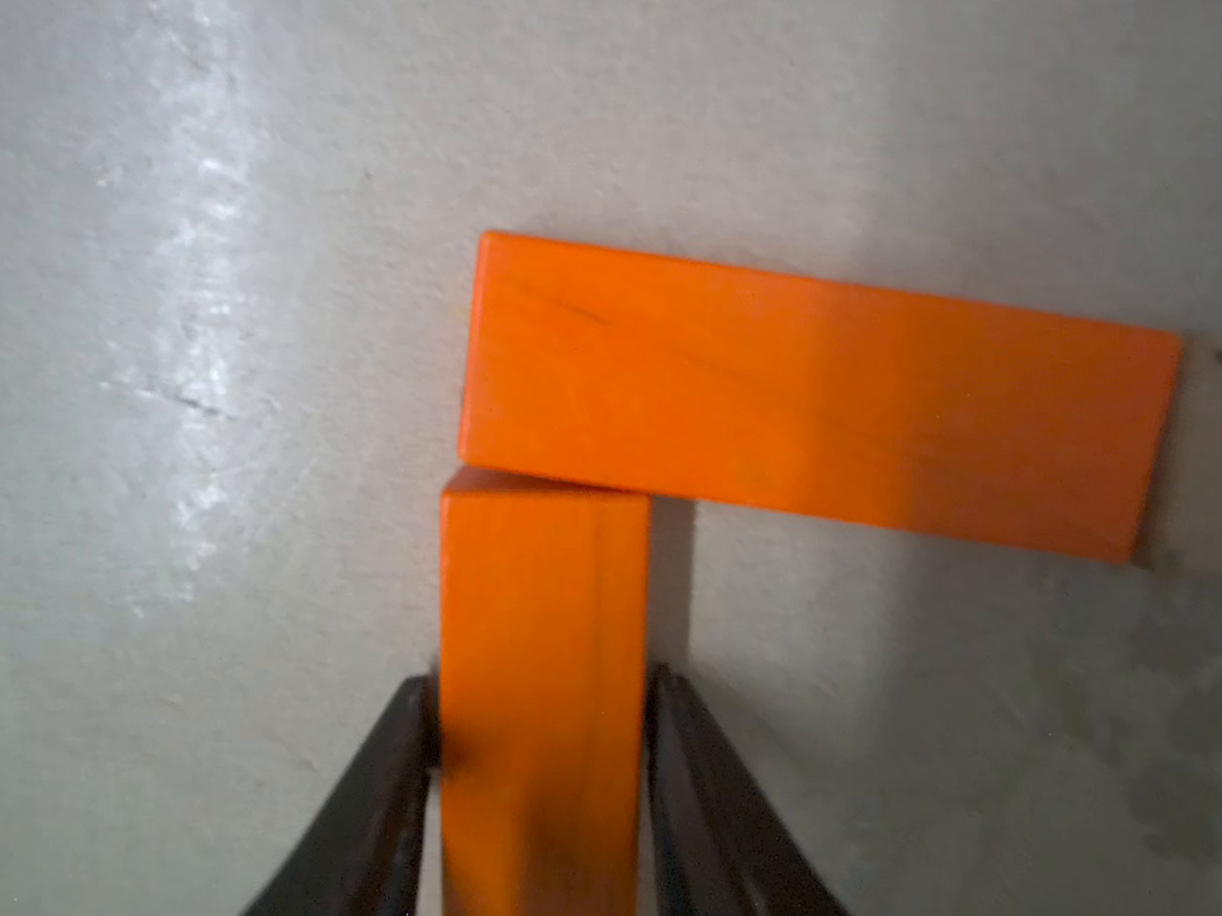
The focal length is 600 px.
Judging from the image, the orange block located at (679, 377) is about 8.7 centimeters long.
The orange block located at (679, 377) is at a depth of 7.7 centimeters.
